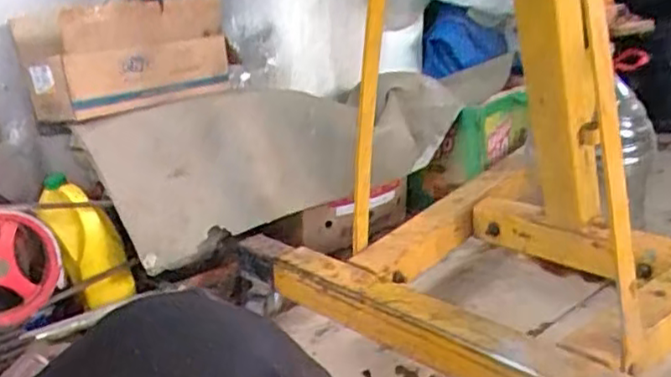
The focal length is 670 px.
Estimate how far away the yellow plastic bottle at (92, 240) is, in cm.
119.6
